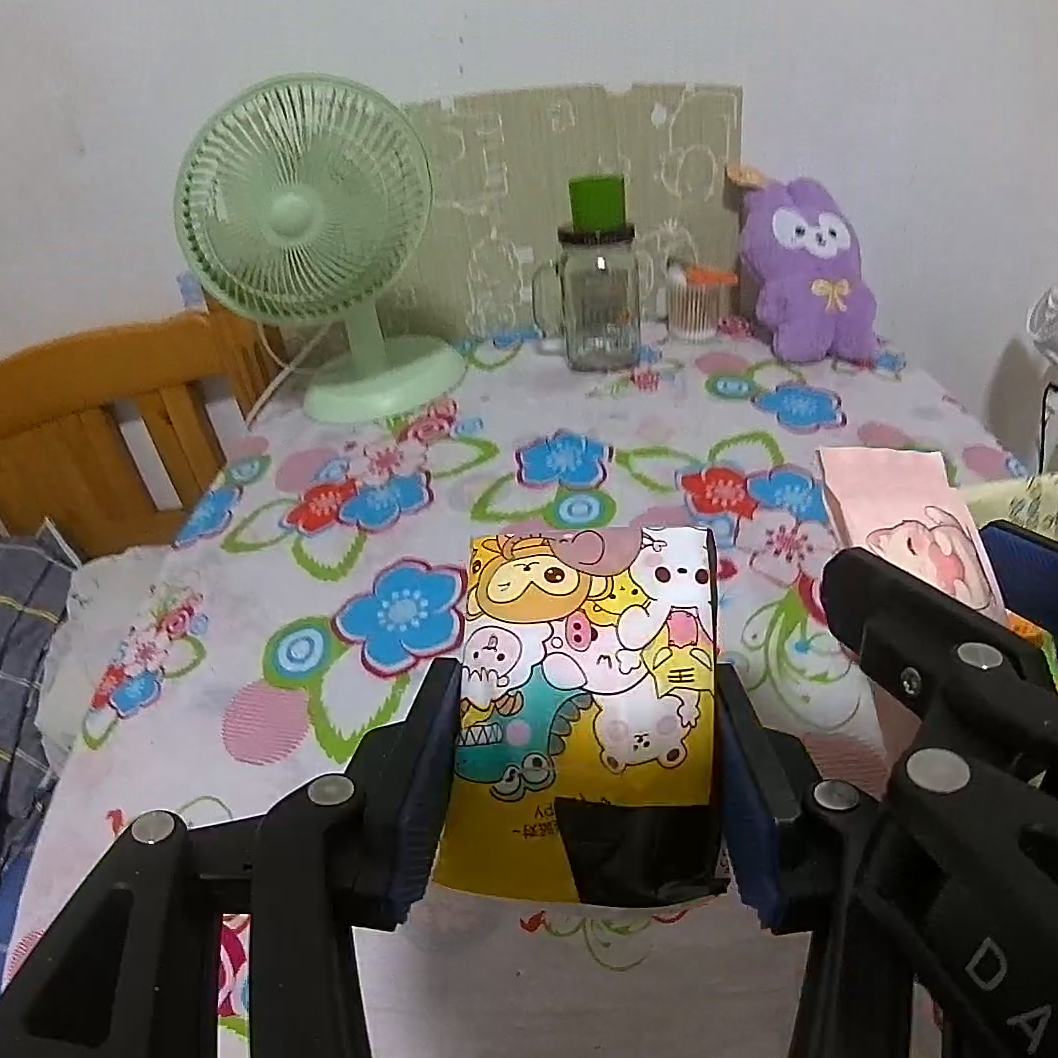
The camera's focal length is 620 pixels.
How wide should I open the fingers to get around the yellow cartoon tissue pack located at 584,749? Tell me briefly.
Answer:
1.7 in or so.
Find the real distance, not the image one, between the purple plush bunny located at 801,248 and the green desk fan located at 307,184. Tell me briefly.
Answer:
Just about 18.3 in.
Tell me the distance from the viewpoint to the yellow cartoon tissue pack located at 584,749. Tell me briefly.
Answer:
About 3.8 in.
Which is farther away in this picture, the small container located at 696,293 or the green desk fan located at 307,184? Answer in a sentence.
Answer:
The small container is the more distant one.
